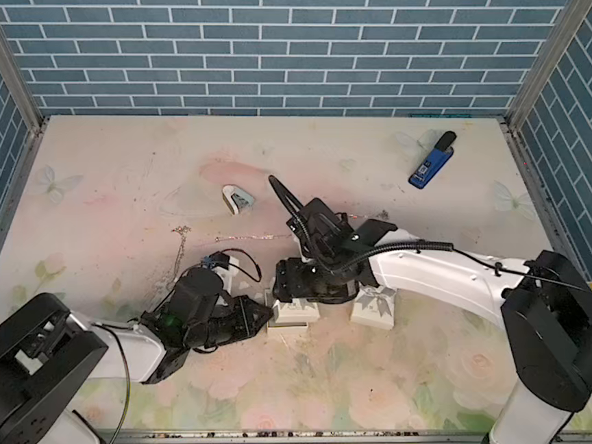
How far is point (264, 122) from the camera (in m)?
1.241
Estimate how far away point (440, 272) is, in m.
0.561
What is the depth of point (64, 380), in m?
0.455
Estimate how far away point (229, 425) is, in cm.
80.5
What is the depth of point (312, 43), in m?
1.107
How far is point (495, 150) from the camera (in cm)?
119.5
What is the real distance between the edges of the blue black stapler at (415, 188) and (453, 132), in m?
0.158
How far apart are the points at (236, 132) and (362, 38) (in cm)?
36.6
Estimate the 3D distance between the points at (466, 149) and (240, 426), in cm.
79.3
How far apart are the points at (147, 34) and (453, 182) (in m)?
0.750
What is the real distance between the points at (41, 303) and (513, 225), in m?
0.940
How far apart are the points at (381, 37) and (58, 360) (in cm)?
90.1
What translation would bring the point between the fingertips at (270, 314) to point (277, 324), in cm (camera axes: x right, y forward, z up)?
1.1, -1.6, -1.3
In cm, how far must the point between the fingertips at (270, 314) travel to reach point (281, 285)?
10.8
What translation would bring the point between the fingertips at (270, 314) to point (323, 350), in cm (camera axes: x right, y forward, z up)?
9.2, -0.4, -6.2
